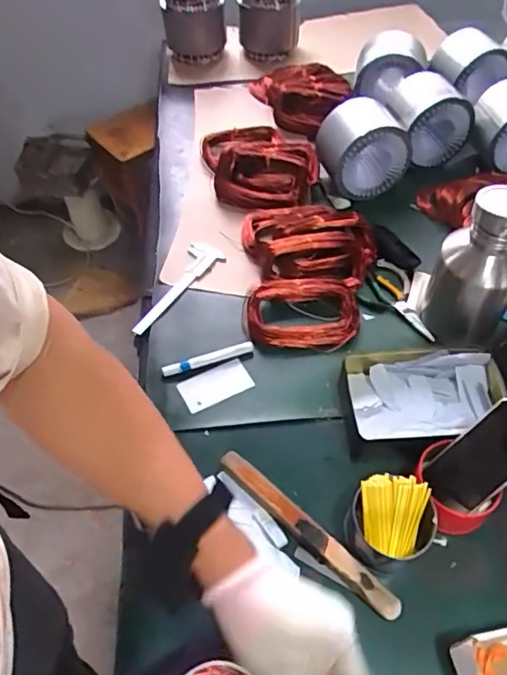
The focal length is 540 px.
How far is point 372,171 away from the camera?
103.5 centimetres

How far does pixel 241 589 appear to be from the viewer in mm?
391

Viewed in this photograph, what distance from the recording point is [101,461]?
403mm

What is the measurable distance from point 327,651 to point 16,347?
11.68 inches

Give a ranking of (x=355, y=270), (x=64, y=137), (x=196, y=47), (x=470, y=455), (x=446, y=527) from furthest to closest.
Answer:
(x=64, y=137), (x=196, y=47), (x=470, y=455), (x=355, y=270), (x=446, y=527)

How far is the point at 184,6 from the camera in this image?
1.37m

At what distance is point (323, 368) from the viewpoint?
83.2 centimetres

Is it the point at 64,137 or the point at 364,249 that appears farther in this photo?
the point at 64,137

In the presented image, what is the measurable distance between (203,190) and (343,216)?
0.31 m

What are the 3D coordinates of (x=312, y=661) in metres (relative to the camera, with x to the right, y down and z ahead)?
(0.040, 0.215, 0.356)

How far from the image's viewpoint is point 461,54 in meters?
1.27

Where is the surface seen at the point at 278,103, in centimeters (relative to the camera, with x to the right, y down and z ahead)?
(6.0, -56.0, 130.2)

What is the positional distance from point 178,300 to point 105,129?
1227 millimetres

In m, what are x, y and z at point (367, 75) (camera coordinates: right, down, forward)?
(0.253, -0.580, 1.200)

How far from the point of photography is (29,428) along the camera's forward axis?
42.5cm

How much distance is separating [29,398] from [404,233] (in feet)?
2.54

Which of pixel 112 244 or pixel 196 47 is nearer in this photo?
pixel 196 47

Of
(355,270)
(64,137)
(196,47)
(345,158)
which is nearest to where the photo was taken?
(355,270)

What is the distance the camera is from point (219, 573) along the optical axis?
0.40 metres

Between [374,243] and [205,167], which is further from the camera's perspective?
[205,167]

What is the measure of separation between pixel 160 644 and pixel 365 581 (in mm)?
241

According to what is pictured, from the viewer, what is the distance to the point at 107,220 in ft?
7.33

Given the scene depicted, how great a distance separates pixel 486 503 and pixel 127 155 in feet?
5.07
